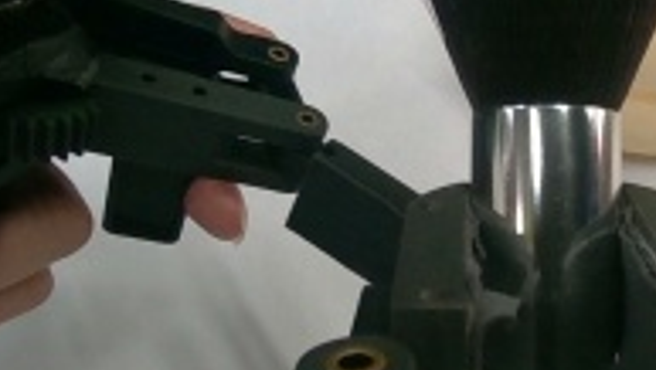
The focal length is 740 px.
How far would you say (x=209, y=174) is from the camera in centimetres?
17.3

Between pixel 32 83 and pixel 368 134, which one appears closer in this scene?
pixel 32 83

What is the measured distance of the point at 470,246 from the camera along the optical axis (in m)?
0.084

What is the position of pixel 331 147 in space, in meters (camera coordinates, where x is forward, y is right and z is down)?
(0.164, 0.001, -0.008)

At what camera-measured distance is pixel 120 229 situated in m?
0.189

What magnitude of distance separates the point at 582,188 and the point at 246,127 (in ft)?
0.318

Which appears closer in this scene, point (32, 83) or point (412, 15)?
point (32, 83)

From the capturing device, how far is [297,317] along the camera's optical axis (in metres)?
0.266

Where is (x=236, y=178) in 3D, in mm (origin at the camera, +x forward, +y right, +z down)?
(175, -20, -1)

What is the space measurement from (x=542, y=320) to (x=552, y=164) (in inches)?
0.70

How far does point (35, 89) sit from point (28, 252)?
46 millimetres

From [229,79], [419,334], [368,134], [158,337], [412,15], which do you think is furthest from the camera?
[412,15]

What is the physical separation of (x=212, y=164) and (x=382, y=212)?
40 millimetres

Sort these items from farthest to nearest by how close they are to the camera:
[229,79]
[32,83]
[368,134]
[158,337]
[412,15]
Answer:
[412,15]
[368,134]
[158,337]
[229,79]
[32,83]

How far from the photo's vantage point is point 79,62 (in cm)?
15.9

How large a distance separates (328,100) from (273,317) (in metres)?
0.116

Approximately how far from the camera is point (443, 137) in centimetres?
31.6

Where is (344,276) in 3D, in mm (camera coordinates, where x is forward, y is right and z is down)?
(274, 7, 34)

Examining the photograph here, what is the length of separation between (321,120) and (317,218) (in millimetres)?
22

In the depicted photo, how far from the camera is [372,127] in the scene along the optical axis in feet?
1.075

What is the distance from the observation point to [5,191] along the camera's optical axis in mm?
182

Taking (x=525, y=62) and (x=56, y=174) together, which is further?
(x=56, y=174)

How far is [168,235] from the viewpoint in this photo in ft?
0.622
